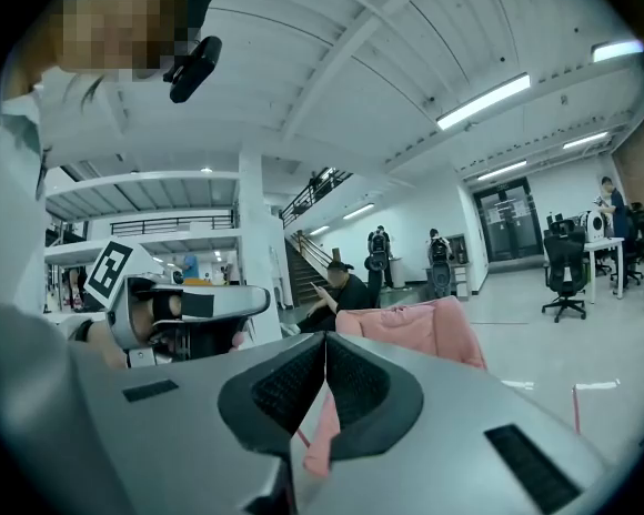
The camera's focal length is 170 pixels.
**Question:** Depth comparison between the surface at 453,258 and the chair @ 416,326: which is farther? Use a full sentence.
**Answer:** Of the surface at 453,258 and the chair @ 416,326, the camera is farther from the surface at 453,258.

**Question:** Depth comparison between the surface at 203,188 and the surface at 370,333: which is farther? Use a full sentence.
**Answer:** Of the surface at 203,188 and the surface at 370,333, the camera is farther from the surface at 203,188.

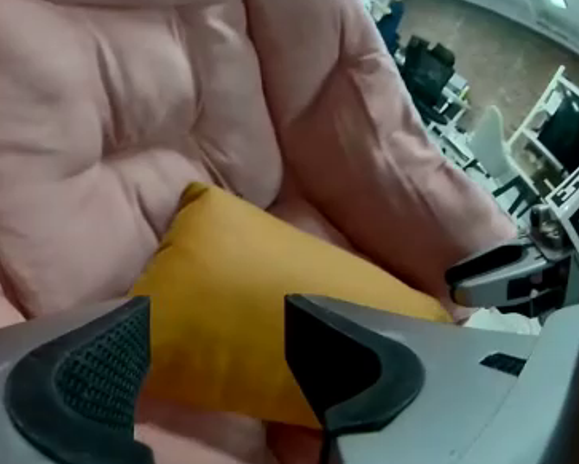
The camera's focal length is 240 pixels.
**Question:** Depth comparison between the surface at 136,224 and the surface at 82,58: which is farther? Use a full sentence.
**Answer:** Of the surface at 136,224 and the surface at 82,58, the camera is farther from the surface at 136,224.

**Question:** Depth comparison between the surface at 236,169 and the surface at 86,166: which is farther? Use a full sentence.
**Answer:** Of the surface at 236,169 and the surface at 86,166, the camera is farther from the surface at 236,169.

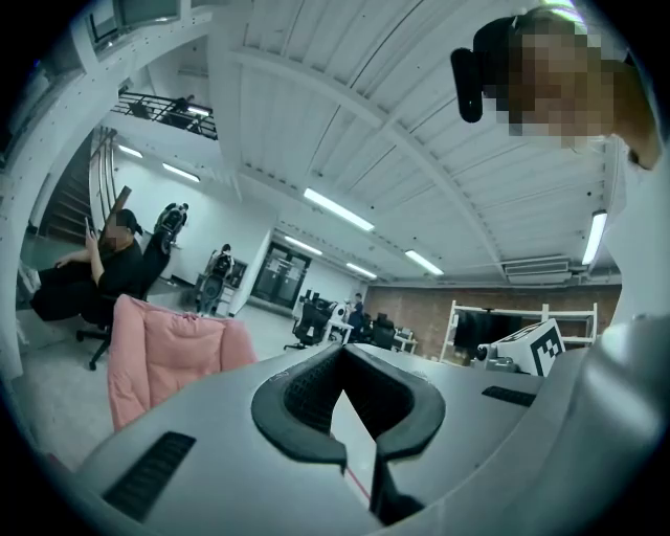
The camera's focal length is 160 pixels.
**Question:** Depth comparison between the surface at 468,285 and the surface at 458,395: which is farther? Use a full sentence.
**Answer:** Of the surface at 468,285 and the surface at 458,395, the camera is farther from the surface at 468,285.

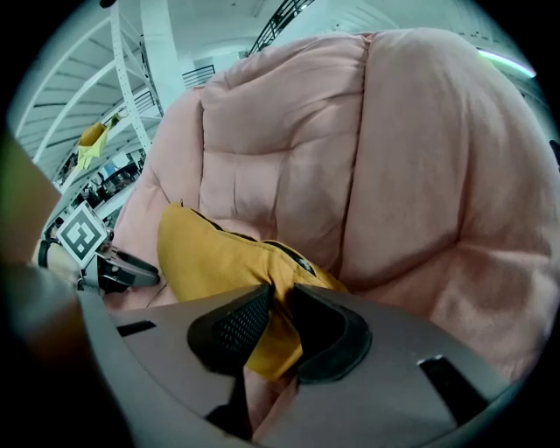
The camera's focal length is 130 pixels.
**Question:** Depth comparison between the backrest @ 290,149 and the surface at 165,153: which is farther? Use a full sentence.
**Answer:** Of the backrest @ 290,149 and the surface at 165,153, the camera is farther from the surface at 165,153.

